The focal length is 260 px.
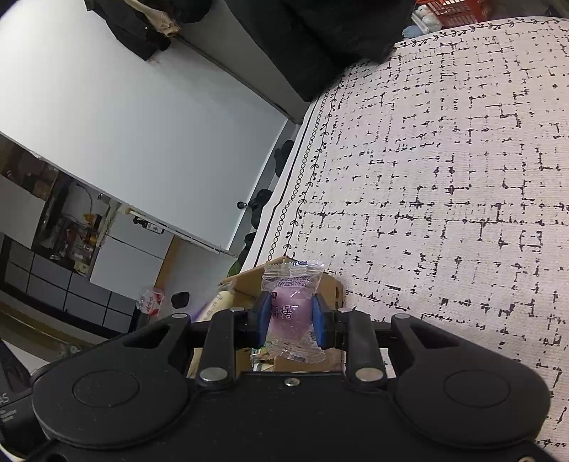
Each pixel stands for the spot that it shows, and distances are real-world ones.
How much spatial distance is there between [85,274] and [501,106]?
9.828 feet

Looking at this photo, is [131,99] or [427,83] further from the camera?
[131,99]

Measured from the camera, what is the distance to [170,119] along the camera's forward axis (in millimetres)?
1147

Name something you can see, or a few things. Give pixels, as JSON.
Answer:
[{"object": "small clear-wrapped pink sweet", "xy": [290, 305]}, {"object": "pale snack", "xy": [218, 302]}]

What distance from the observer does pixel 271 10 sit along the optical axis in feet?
1.17

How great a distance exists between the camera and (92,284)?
7.297ft

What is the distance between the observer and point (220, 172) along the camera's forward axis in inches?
53.16

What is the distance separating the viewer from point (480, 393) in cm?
4.0

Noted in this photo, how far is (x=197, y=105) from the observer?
4.000 ft

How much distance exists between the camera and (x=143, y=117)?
106.3 cm

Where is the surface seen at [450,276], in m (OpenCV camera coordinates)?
(0.149, 0.040, 0.216)

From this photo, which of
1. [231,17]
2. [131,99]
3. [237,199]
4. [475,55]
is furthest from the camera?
[237,199]

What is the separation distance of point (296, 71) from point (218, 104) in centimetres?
97.8

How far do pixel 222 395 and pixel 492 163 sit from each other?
29.5 centimetres

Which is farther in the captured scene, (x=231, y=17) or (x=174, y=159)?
(x=174, y=159)

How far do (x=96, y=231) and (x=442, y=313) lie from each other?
278.6 cm

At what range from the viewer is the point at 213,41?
1.06m

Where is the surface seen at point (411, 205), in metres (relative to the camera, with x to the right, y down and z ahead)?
(0.136, -0.032, 0.281)
